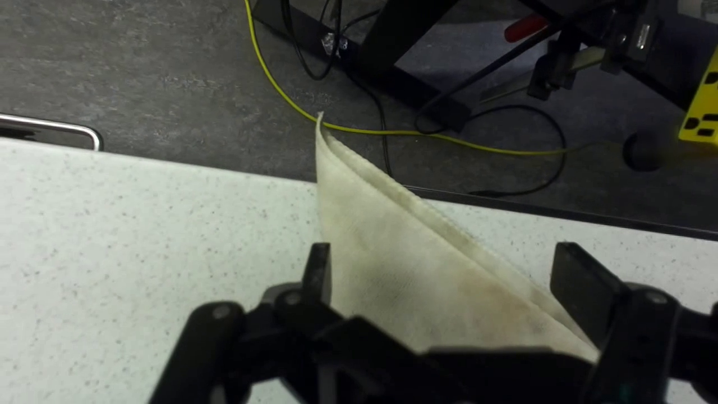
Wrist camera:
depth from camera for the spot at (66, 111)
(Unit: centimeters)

Approximately 102.5cm

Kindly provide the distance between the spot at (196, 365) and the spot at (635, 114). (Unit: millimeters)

Approximately 1442mm

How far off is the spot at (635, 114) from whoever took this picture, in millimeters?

Approximately 1217mm

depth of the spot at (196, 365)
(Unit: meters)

Approximately 0.089m

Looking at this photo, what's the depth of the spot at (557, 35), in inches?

Approximately 41.1in

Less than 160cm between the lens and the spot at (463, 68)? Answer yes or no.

Yes

